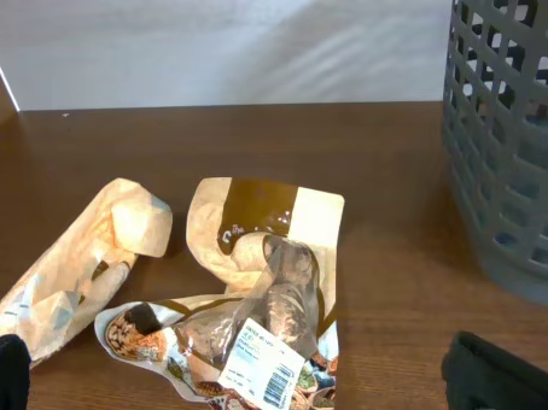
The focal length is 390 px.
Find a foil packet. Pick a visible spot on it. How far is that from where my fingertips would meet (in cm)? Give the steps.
Where the fingertips would meet: pixel (247, 356), depth ~ 9.5 cm
Foil packet: pixel (65, 300), depth ~ 24.7 cm
Forward = object depth - fingertip depth = 24.7 - 9.5 = 15.2 cm
Right of the fingertips ~ -11.7 cm
Down from the fingertips ~ 1.9 cm
Total distance = sqrt(forward**2 + right**2 + down**2) = sqrt(15.2**2 + (-11.7)**2 + 1.9**2) = 19.3 cm
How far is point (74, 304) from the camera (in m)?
0.248
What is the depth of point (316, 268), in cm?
30.3
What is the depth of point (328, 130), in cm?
52.3
